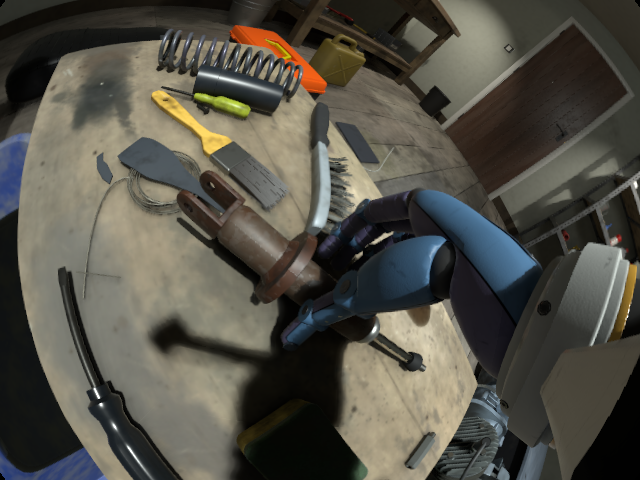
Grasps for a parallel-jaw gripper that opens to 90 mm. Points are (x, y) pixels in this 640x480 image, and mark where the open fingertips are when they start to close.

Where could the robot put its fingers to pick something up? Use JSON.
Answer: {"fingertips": [[401, 474], [433, 424]]}

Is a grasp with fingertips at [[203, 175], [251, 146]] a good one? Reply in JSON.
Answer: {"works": true}

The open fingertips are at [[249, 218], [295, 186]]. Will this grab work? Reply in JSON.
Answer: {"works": false, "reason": "off_balance"}

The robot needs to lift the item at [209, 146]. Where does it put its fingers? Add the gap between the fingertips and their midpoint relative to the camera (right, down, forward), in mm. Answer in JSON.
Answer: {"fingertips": [[202, 172], [242, 141]], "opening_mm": 69, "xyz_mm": [-101, -89, 227]}

